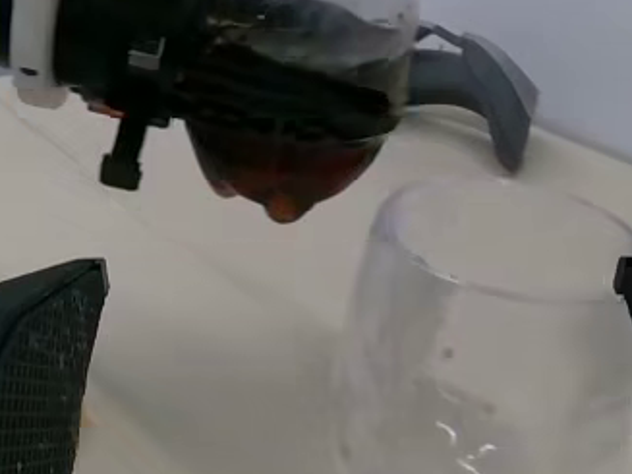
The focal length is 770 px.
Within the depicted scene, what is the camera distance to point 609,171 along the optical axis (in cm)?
64.3

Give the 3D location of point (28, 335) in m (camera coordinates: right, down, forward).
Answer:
(-0.028, 0.010, 0.075)

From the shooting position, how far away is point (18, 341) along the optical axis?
73 mm

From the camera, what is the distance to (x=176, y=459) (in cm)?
32.6

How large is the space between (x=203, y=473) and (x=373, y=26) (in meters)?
0.200

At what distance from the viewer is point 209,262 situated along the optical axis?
1.495ft

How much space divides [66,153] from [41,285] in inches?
19.67

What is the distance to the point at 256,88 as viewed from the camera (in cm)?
21.5

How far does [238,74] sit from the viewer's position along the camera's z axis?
0.704ft

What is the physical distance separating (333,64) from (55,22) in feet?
0.263

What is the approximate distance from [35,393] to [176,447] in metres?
0.267

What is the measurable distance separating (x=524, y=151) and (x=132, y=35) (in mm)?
517

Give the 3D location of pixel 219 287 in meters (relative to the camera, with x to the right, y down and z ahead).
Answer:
(-0.054, 0.029, 0.436)

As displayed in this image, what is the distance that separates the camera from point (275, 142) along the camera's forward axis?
225 mm

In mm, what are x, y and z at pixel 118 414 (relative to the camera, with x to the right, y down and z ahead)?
(-88, 80, 344)

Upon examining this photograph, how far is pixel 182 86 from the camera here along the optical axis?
21.9cm

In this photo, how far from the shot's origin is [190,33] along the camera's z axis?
0.211 metres

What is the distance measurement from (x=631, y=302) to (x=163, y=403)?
28.2cm
